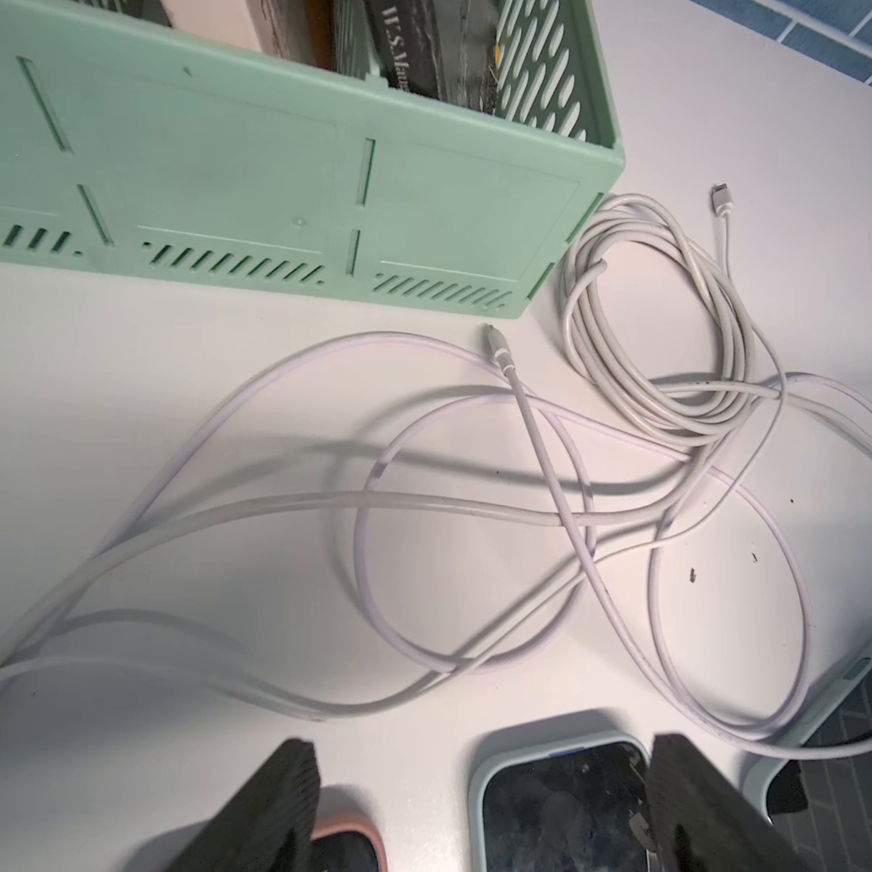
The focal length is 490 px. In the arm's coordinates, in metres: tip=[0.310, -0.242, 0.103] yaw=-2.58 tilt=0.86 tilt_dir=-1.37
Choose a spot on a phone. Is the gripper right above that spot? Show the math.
Phone: pixel (559, 812)
Where the gripper would land: (390, 693)
Gap right in the image ≈ 0.062 m
Gap up in the image ≈ -0.039 m
Image right, in the arm's axes = (cos(yaw), sin(yaw)) = (cos(-2.58), sin(-2.58)) = (-0.846, -0.533)
Image up, in the arm's axes = (-sin(yaw), cos(yaw)) = (0.533, -0.846)
Move = gap right * image right + gap up * image up = 0.062 * (-0.846, -0.533) + (-0.039) * (0.533, -0.846) = (-0.073, 0.000) m
Target = tip + move = (0.310, -0.242) + (-0.073, 0.000) = (0.237, -0.242) m
Distance to move = sqrt((-0.073)^2 + 0.000^2) = 0.073 m
Lined up (within 0.02 m)? 0.073 >= 0.02, so no
